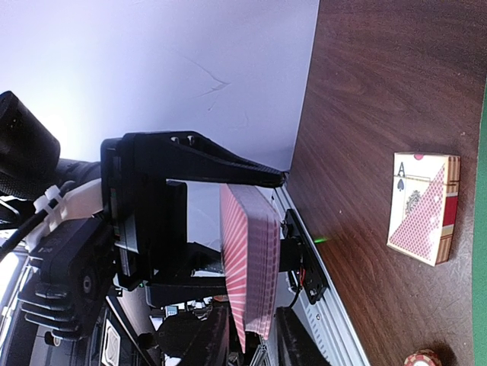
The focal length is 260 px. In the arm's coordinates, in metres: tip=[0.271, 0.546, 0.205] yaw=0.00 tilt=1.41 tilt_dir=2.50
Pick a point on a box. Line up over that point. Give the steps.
Box: pixel (427, 178)
Where the gripper would land: (251, 319)
Gap right in the image ~ -0.044 m, after correcting for the viewing angle (in raw pixels, the point is right of the landing spot)
Gap up in the image ~ 0.071 m
Image right, in the arm's axes = (cos(yaw), sin(yaw)) = (cos(0.00), sin(0.00)) = (1.000, 0.000)
Image up, in the arm's axes = (-sin(yaw), cos(yaw)) = (0.000, 1.000)
Move = gap right * image right + gap up * image up = -0.044 * (1.000, 0.000) + 0.071 * (0.000, 1.000) = (-0.044, 0.071) m
Target = tip + move = (0.271, 0.546) + (-0.044, 0.071) = (0.227, 0.617) m
Distance to move = sqrt((-0.044)**2 + 0.071**2) = 0.084 m
Lined up before moving (within 0.02 m)? 0.084 >= 0.02, so no
